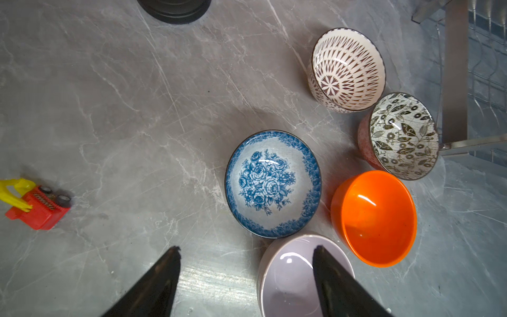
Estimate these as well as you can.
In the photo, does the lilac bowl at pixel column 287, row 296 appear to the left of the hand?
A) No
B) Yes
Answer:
A
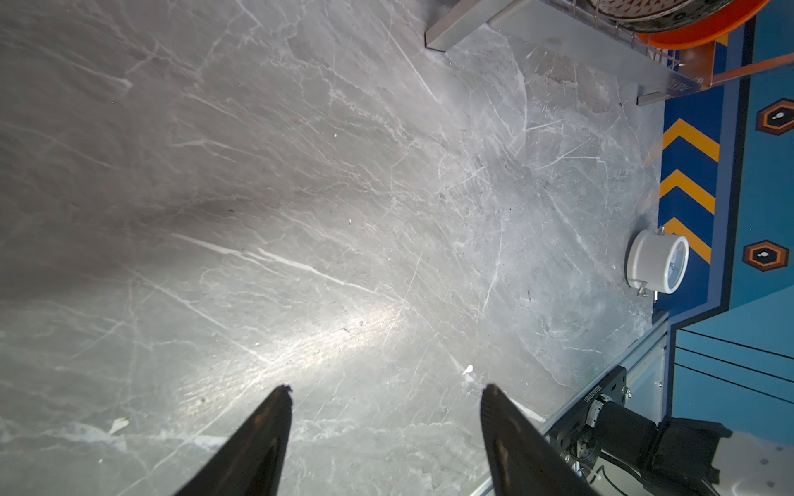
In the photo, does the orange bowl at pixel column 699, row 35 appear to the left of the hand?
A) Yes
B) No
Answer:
B
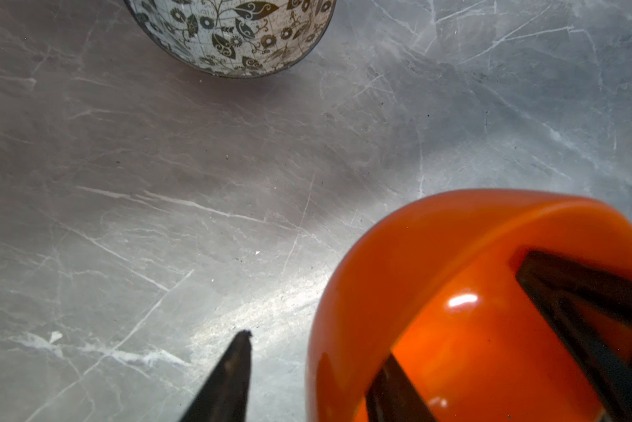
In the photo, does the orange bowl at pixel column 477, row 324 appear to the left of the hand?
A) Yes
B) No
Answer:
B
